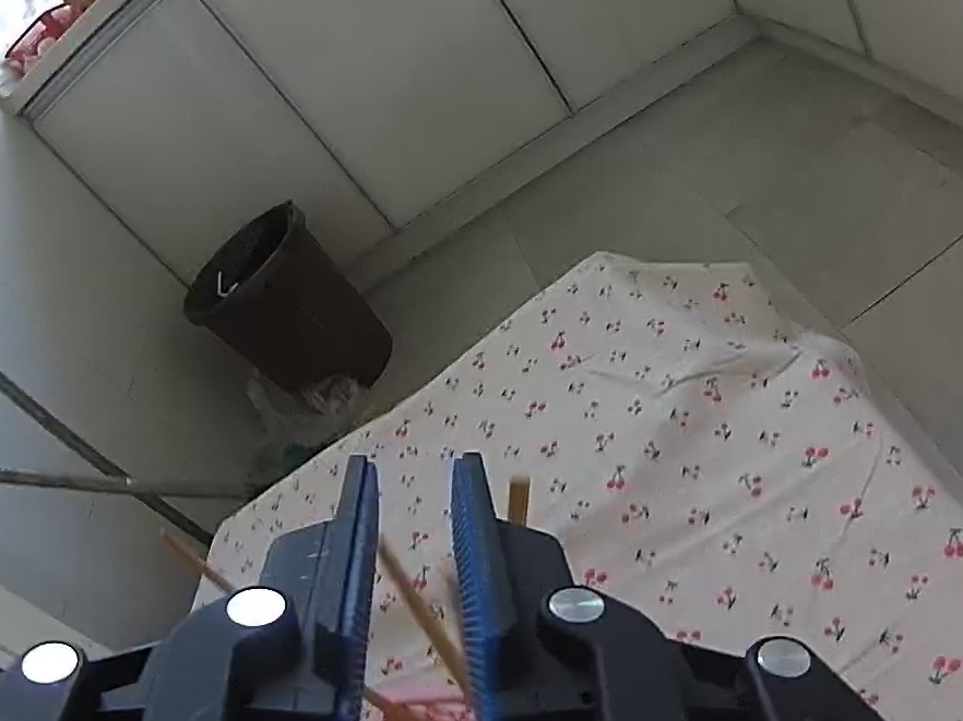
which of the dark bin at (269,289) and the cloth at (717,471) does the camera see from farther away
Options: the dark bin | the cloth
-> the dark bin
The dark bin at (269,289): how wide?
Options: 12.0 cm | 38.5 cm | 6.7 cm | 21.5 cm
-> 21.5 cm
